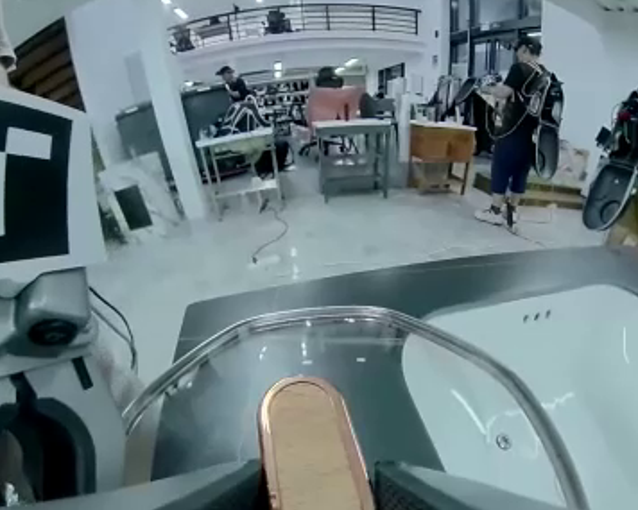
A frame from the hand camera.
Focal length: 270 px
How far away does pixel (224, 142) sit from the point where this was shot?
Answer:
2.349 m
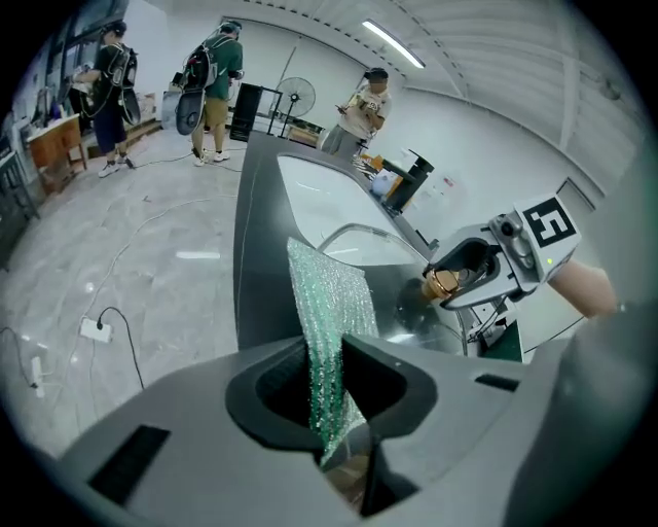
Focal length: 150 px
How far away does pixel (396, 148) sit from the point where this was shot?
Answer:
2.984 m
